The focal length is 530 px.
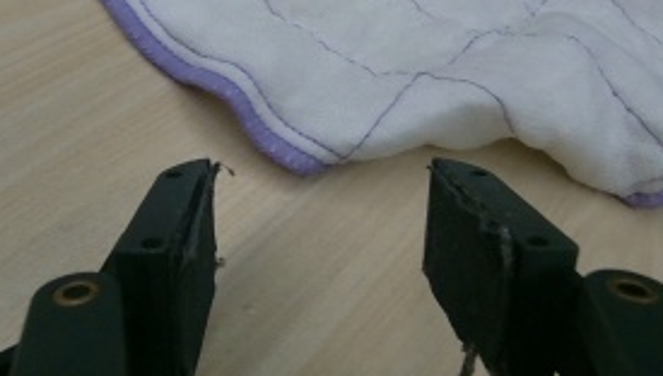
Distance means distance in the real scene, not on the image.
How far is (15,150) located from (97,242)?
33 mm

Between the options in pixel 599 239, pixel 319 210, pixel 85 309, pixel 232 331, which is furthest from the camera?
pixel 599 239

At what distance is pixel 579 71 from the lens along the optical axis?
176mm

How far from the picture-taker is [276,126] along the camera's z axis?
0.151 m

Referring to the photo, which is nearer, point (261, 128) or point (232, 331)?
point (232, 331)

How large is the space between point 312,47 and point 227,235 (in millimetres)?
74

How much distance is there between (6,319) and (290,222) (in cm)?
7.0

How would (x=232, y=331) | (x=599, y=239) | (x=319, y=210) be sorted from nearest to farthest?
(x=232, y=331)
(x=319, y=210)
(x=599, y=239)

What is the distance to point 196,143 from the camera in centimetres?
14.2

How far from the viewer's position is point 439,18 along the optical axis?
20.0 centimetres

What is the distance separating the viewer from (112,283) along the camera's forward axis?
65 mm

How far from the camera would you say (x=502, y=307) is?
0.074m

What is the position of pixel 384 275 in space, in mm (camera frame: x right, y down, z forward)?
(14, 23, 141)

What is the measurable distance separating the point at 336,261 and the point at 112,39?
0.305ft

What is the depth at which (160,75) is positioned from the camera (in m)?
0.149

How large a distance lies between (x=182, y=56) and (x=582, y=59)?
0.131 metres

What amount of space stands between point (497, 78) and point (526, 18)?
2.50 inches

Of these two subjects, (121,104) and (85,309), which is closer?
(85,309)

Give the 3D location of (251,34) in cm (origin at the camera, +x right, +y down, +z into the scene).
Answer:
(-2.6, -5.0, 16.7)

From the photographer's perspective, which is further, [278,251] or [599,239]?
[599,239]

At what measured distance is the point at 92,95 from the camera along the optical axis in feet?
0.456

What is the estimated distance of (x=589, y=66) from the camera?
0.180m

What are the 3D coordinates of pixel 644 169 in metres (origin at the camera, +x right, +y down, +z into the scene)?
(0.101, -0.006, 0.179)
